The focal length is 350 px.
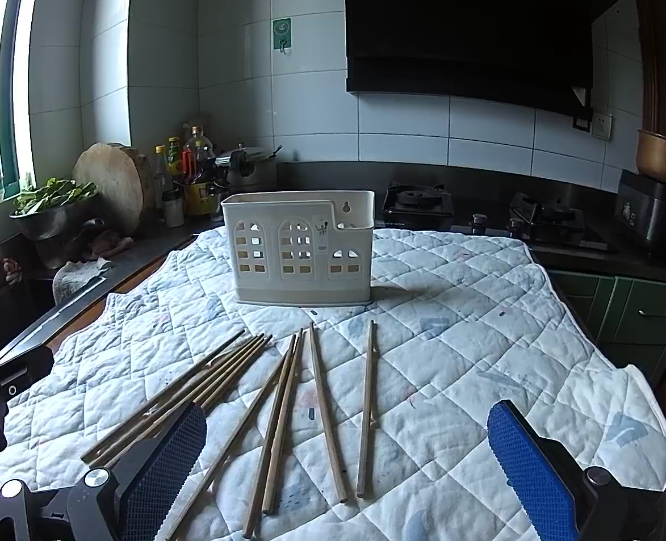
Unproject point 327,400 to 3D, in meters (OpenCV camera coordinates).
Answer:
(-0.006, 0.119, 0.305)

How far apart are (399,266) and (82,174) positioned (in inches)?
38.59

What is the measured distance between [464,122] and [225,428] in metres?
1.225

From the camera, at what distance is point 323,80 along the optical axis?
1163 millimetres

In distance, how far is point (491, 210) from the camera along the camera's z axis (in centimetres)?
107.5

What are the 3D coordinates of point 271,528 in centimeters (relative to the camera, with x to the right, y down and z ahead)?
(-4.4, 17.1, 18.6)

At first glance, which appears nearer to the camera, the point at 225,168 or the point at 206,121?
the point at 225,168

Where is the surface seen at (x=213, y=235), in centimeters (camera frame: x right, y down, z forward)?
(-28.0, -8.5, 78.6)

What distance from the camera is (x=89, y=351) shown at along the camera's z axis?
1.242 feet

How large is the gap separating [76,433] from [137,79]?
109.0cm

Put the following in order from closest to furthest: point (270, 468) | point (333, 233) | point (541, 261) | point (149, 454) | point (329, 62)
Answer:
point (149, 454)
point (270, 468)
point (333, 233)
point (541, 261)
point (329, 62)

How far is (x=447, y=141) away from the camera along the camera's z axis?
1.167 meters

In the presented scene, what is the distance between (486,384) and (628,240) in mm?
944

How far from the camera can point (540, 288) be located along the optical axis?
49.4cm

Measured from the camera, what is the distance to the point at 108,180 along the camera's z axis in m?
0.828

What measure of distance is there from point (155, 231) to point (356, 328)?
2.653 feet

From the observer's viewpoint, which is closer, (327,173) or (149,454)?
(149,454)

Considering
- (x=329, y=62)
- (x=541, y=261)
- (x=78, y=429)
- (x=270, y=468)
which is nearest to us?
(x=270, y=468)

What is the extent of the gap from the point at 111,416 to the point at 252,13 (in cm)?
142.1

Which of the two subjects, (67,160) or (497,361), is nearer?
(497,361)

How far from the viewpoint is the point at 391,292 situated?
1.637 feet

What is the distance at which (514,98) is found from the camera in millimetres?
987

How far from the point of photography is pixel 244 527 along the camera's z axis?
18.3cm
